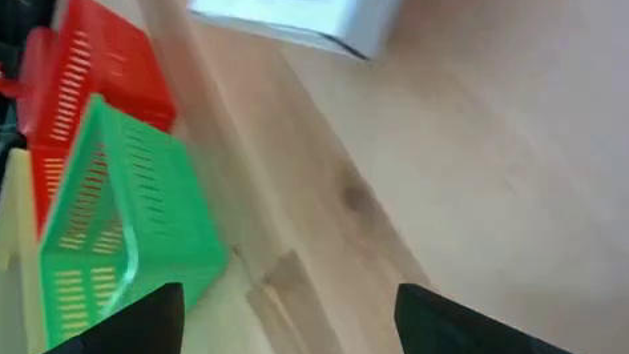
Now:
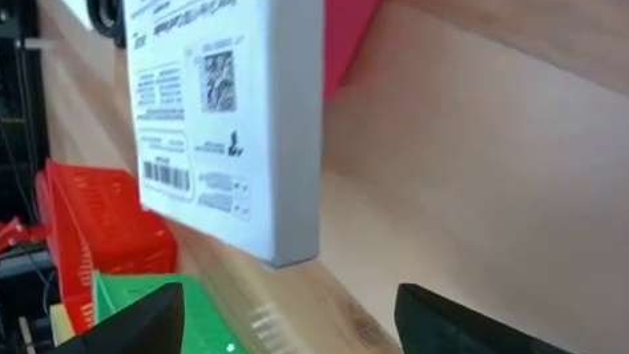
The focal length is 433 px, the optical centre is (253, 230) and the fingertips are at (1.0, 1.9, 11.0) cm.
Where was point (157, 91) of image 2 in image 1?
out of view
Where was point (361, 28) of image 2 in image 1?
out of view
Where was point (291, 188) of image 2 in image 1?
out of view
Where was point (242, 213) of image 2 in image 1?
out of view
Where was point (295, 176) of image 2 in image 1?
out of view
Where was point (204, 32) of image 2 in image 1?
out of view
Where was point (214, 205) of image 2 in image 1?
out of view
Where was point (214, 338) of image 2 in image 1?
[191, 195]
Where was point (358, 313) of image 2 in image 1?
[352, 181]
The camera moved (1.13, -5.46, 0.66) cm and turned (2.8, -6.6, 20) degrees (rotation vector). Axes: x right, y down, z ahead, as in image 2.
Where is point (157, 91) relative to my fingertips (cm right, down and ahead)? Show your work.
Same point in image 1: out of view, so can't triangulate
Depth by eye ≈ 13.1 cm
Right of the camera = (x − centre x) × depth ÷ focal length = (157 − 253) × 13.1 ÷ 433 = -2.9 cm
Down from the camera = (y − centre y) × depth ÷ focal length = (91 − 230) × 13.1 ÷ 433 = -4.2 cm
Offset = (right, down, depth) − fingertips = (-2.9, -4.2, 13.1) − (1.0, 1.9, 11.0) = (-3.9, -6.1, 2.1) cm
Would the fingertips close on that exact spot? no
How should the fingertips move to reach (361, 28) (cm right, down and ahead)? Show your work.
Same point in image 1: out of view, so can't triangulate
Depth by eye ≈ 11.5 cm
Right of the camera = (x − centre x) × depth ÷ focal length = (361 − 253) × 11.5 ÷ 433 = 2.9 cm
Down from the camera = (y − centre y) × depth ÷ focal length = (28 − 230) × 11.5 ÷ 433 = -5.4 cm
Offset = (right, down, depth) − fingertips = (2.9, -5.4, 11.5) − (1.0, 1.9, 11.0) = (1.9, -7.3, 0.5) cm
Would the fingertips close on that exact spot? no
